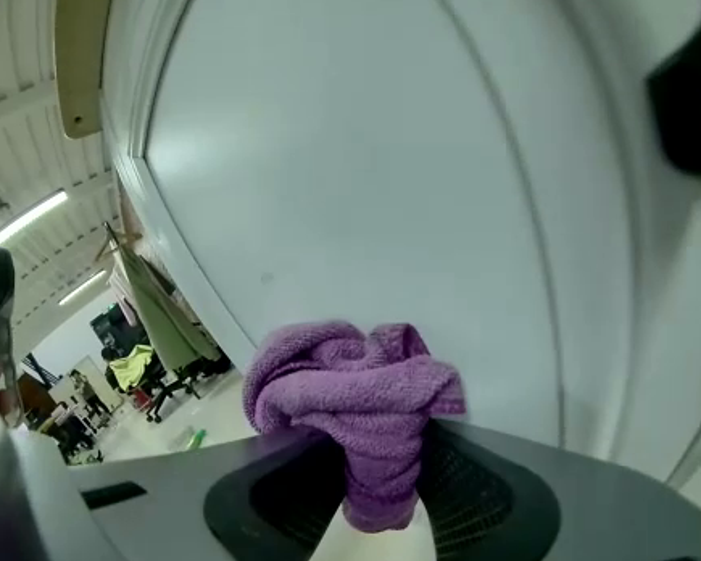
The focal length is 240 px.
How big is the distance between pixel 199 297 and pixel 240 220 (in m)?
0.127

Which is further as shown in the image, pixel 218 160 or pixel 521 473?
pixel 218 160

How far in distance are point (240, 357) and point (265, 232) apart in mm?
154

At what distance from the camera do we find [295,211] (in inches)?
3.16

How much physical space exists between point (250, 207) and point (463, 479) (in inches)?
4.95

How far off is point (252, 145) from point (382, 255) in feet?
0.194

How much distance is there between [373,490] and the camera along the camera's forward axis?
0.078 metres

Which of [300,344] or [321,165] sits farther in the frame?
[300,344]

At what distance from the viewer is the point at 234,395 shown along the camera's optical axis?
54.15 inches

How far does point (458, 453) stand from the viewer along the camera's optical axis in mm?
63

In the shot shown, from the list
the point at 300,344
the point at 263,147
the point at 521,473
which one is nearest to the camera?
the point at 521,473

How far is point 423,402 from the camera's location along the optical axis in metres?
0.074

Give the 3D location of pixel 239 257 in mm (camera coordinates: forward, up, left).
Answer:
(121, 12, 57)

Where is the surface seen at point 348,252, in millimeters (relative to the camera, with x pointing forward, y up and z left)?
(74, 9, 1)

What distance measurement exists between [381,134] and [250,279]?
10.1cm

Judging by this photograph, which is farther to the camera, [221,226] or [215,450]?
[221,226]

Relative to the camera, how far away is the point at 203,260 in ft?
0.504

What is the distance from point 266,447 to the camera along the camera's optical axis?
0.228 feet

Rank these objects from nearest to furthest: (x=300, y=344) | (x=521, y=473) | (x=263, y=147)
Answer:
1. (x=521, y=473)
2. (x=263, y=147)
3. (x=300, y=344)

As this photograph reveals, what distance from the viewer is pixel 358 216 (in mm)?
66

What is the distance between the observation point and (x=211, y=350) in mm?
1693

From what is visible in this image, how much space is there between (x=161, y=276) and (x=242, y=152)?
264.9 cm

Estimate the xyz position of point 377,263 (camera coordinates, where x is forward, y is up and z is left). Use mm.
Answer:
(70, 5, -8)
